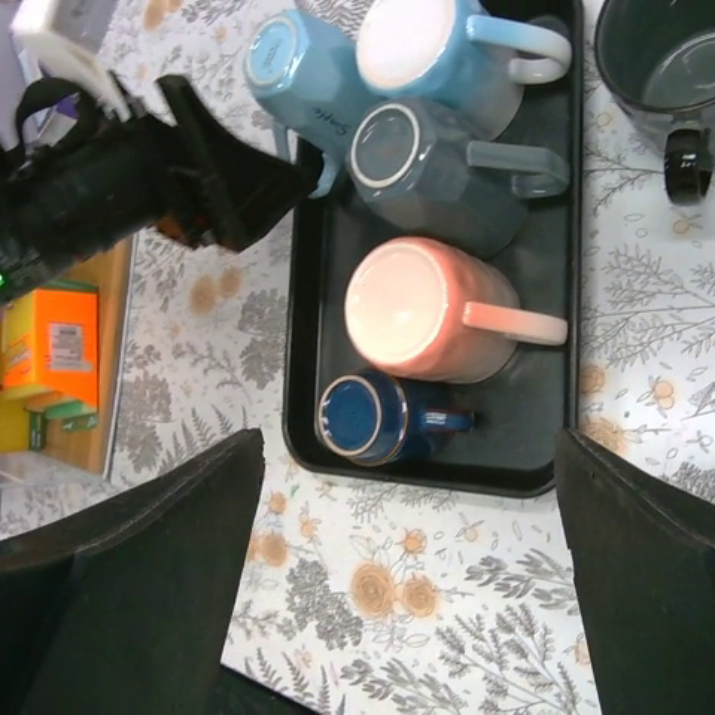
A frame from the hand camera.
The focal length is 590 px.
<question>Is the x-value of the dark grey mug at 703,66 larger than that of the white-bottomed blue mug at 426,51 in the image?</question>
<answer>yes</answer>
<question>Suppose a robot labels objects in order along a horizontal pass, and the white-bottomed blue mug at 426,51 gets an earlier label than the dark grey mug at 703,66. Did it start at the left or right?</question>
<answer>left</answer>
